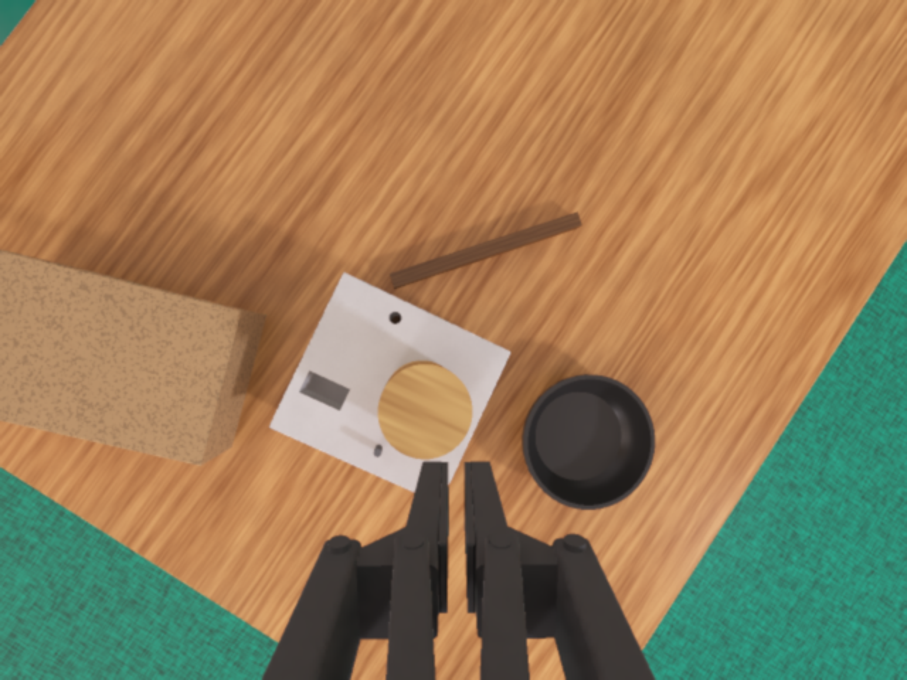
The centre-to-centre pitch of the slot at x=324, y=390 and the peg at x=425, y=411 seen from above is 2.1 in.
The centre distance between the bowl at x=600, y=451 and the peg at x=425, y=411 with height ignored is 4.2 in.
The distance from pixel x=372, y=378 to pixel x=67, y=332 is 6.2 in.
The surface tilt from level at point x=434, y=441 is 0°.
